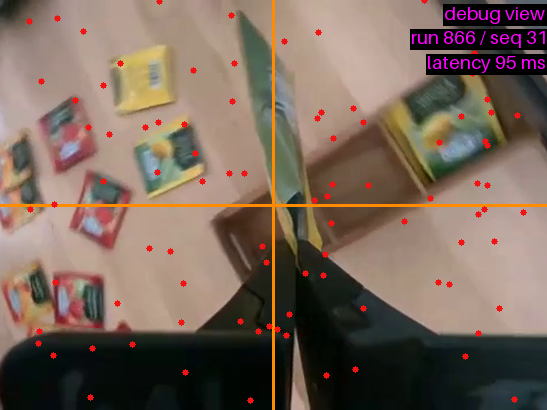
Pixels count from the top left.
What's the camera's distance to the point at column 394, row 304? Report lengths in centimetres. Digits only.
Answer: 33.1
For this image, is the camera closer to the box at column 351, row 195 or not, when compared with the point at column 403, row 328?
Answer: no
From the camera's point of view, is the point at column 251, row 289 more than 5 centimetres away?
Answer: yes
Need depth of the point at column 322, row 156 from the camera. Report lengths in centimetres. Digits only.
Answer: 30.1
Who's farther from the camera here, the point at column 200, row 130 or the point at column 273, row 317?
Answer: point at column 200, row 130
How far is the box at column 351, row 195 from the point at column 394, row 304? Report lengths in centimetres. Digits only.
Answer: 10.4
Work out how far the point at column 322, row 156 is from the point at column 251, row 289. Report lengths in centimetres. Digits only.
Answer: 23.6
